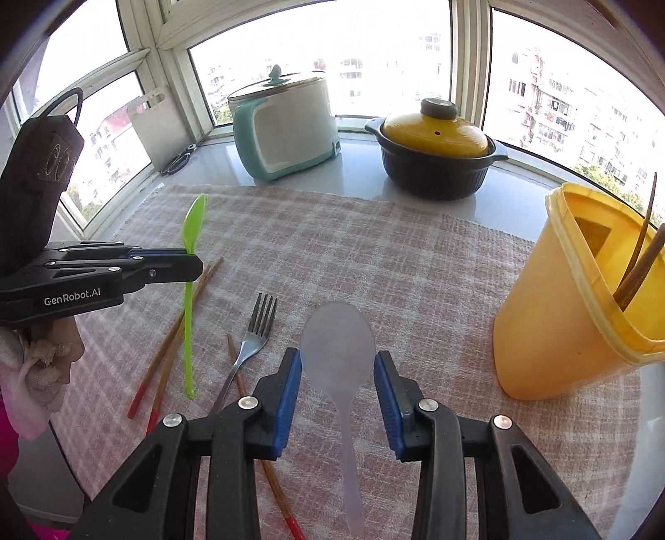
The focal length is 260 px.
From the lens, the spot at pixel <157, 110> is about 42.5 centimeters away.
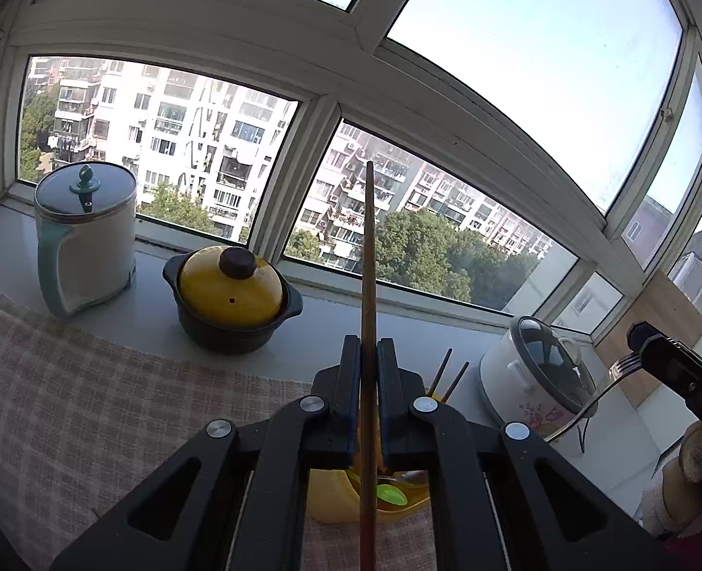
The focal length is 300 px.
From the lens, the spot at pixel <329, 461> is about 7.0 centimeters away.
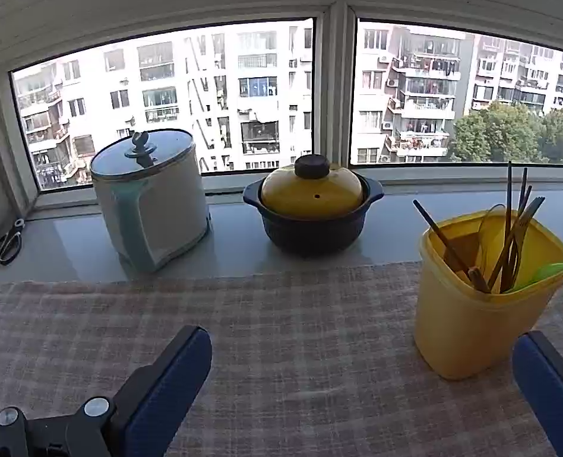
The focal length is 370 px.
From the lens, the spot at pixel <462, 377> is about 32.6 centimeters away.
